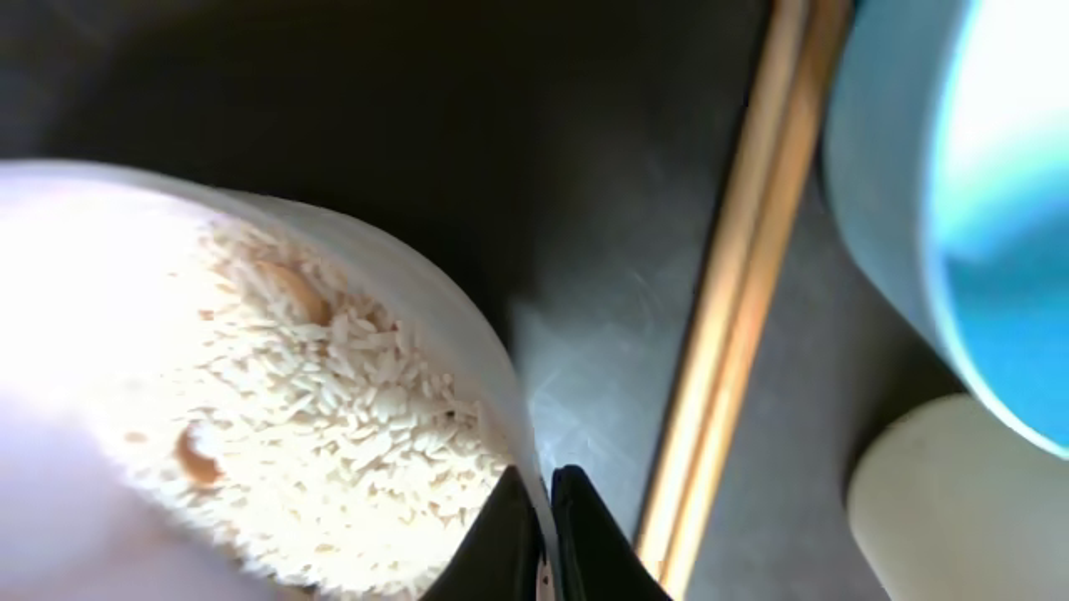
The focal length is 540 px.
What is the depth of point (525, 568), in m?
0.063
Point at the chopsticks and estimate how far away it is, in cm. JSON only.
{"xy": [735, 284], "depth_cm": 12.2}
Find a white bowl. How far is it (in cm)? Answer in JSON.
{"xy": [101, 336], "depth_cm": 10.5}
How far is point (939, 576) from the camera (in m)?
0.110
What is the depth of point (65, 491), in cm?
10.8
